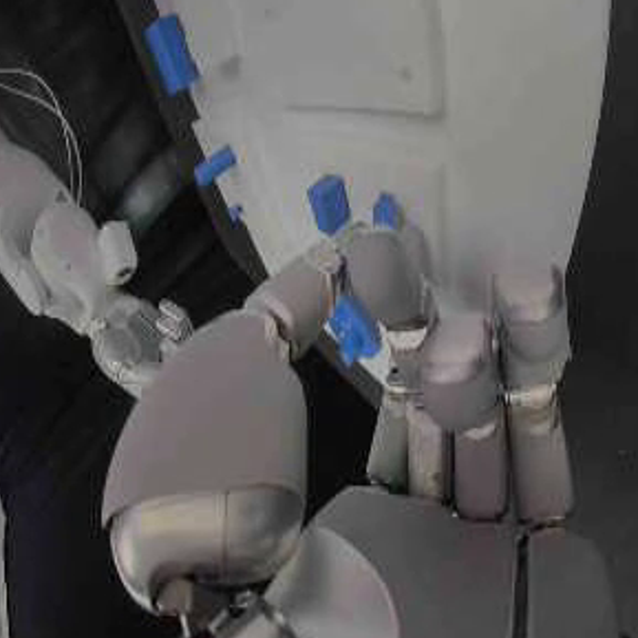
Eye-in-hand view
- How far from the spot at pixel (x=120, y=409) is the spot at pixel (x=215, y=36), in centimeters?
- 133.5 cm
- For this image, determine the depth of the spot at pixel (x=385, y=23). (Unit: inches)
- 3.2 in
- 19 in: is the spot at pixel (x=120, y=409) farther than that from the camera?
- yep
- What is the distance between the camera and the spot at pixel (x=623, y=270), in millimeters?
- 63 mm
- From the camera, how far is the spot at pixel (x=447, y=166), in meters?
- 0.102 m
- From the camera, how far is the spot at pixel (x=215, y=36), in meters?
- 0.176 m
